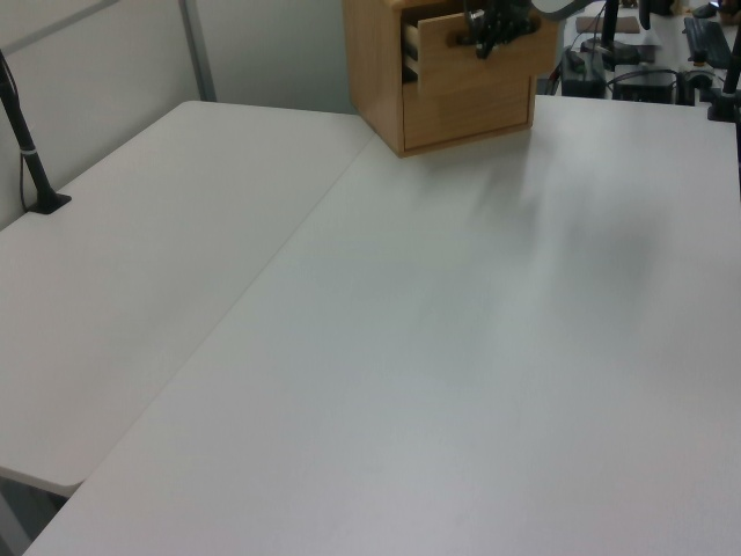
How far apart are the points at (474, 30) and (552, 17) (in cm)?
22.3
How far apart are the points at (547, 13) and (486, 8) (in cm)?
21.5
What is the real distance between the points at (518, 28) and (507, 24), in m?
0.042
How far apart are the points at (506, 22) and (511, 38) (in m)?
0.048
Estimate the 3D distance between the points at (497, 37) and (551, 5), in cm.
26.7
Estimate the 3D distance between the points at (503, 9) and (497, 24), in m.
0.044
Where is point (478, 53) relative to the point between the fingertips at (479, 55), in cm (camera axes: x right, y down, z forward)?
-0.4, 0.2, -1.4
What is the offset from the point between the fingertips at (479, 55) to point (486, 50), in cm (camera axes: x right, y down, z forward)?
1.1, -0.4, -1.6
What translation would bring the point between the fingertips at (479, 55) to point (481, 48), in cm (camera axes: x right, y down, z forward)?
-0.2, -0.4, -2.8
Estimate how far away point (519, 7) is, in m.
1.233
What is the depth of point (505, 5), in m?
1.235
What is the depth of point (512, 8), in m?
1.236
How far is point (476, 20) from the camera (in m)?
1.286
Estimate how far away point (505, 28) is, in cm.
130.3
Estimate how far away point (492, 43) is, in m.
1.349
